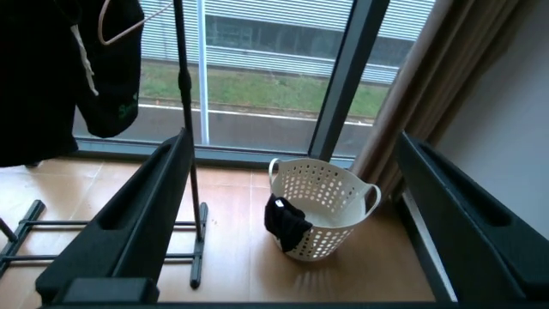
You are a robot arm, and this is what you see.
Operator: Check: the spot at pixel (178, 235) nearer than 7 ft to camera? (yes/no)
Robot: Yes.
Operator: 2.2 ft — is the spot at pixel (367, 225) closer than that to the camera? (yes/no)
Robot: No.
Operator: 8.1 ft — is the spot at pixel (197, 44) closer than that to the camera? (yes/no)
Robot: Yes.
